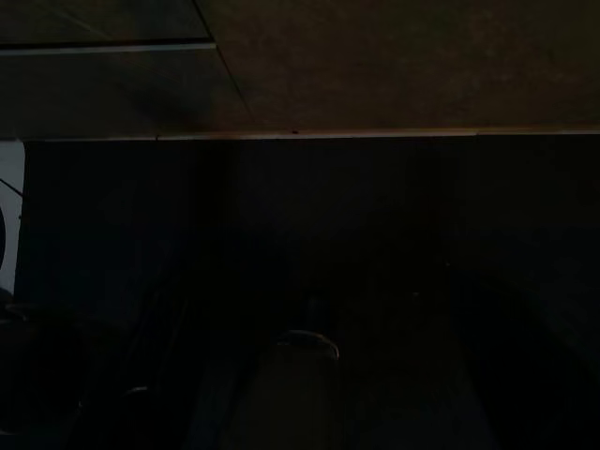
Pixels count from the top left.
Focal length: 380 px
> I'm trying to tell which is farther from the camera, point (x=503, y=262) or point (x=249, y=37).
point (x=503, y=262)
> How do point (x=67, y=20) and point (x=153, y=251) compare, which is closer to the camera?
point (x=67, y=20)
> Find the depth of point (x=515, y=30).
approximately 33.1 centimetres
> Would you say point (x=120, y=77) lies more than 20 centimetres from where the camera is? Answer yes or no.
yes
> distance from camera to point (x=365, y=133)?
approximately 61.4 centimetres
